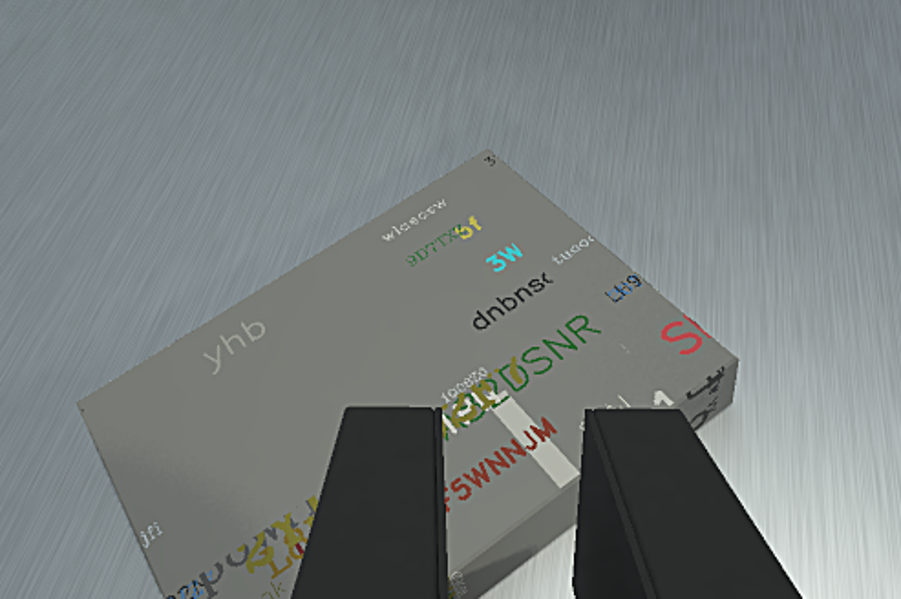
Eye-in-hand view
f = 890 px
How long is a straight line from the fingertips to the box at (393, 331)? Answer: around 15.3 cm
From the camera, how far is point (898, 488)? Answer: around 22.1 cm
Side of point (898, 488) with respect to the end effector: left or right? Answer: right
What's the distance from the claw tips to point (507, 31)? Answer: around 29.5 cm
